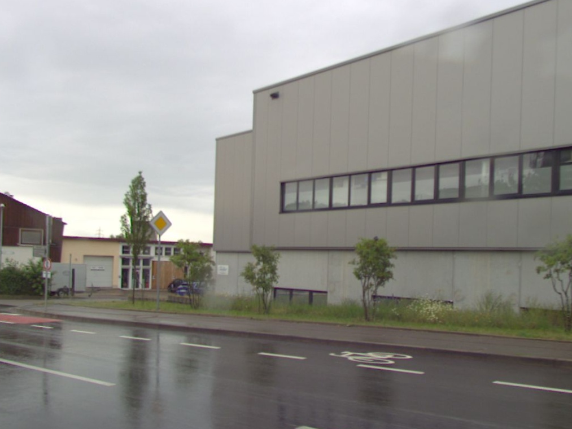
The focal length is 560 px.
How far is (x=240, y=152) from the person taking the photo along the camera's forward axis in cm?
3633

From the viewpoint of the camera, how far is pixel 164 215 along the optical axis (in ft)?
59.6

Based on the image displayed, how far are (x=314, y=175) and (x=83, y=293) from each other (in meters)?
26.3

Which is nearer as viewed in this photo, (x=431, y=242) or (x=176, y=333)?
(x=176, y=333)

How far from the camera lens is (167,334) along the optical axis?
13.1 m

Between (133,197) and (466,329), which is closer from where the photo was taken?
(466,329)

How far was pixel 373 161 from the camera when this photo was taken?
21959mm

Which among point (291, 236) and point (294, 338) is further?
point (291, 236)

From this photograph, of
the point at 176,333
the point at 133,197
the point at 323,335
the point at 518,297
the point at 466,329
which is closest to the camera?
the point at 323,335

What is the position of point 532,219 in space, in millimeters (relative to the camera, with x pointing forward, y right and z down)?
(17228, 7455, 153)

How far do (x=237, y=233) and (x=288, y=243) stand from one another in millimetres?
11599

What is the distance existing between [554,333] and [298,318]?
6.81m

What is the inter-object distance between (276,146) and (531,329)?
1569 centimetres

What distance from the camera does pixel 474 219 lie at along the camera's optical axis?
18651 millimetres

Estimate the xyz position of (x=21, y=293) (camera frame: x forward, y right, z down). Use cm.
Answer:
(3879, -1858, 540)

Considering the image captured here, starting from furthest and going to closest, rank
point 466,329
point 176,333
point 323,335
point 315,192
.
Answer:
1. point 315,192
2. point 176,333
3. point 466,329
4. point 323,335

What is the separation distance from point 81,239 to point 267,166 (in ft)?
104

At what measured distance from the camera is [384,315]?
16.0 m

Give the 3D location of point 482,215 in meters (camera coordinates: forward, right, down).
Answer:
(18.43, 6.35, 0.04)

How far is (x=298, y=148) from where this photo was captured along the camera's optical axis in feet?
82.1

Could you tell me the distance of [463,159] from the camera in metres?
19.2

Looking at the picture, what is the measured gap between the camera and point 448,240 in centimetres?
1924

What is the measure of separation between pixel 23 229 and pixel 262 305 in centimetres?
3650
